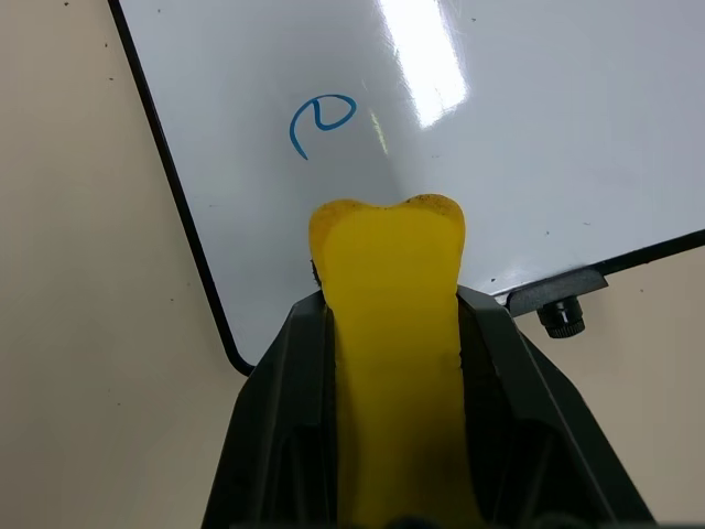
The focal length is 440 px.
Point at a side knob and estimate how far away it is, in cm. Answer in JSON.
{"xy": [564, 319], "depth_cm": 15.5}
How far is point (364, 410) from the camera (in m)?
0.08
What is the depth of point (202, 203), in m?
0.17
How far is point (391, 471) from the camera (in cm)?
7.4
